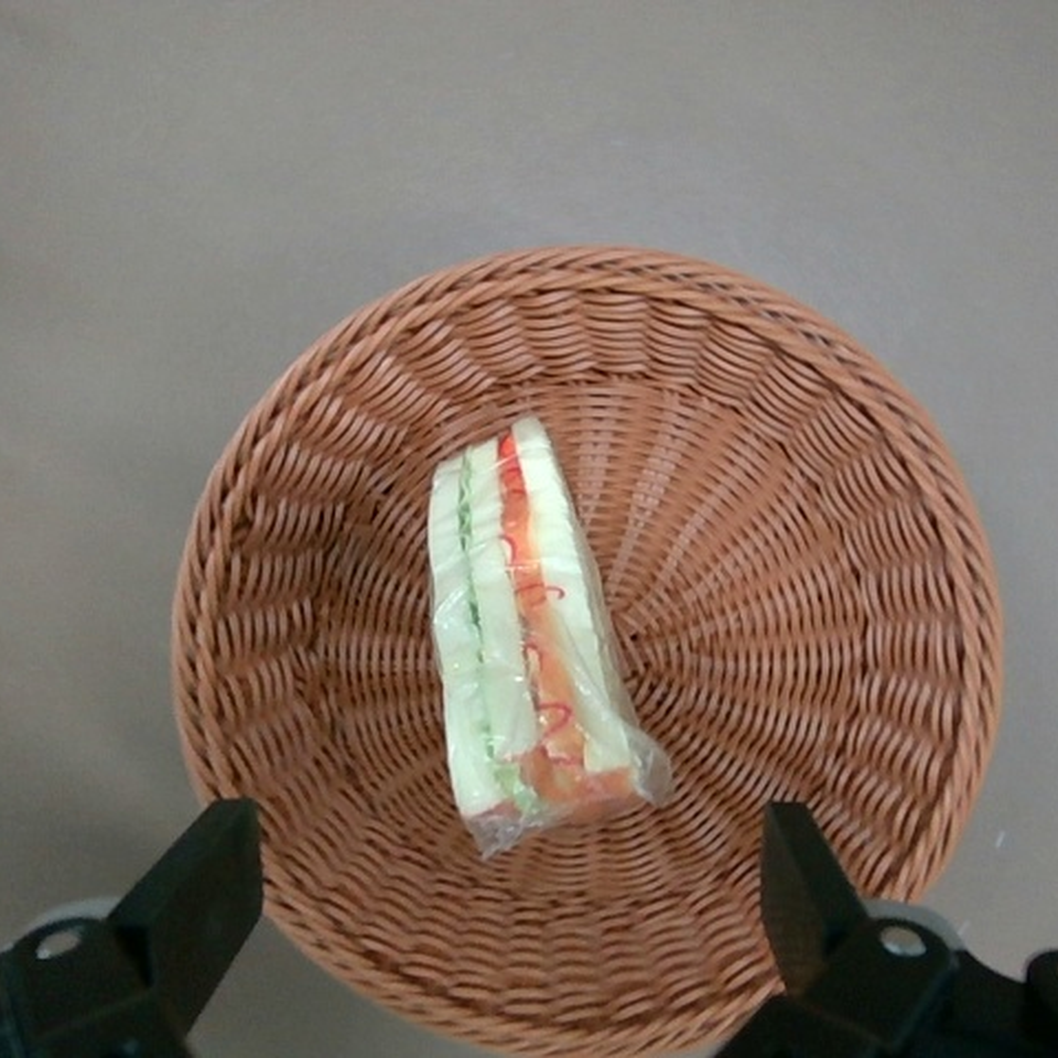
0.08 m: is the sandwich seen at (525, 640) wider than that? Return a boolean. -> False
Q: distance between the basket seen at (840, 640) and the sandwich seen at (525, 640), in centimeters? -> About 14.9 cm.
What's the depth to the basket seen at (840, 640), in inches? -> About 13.2 in.
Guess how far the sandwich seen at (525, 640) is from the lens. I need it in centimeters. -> About 24.5 cm.
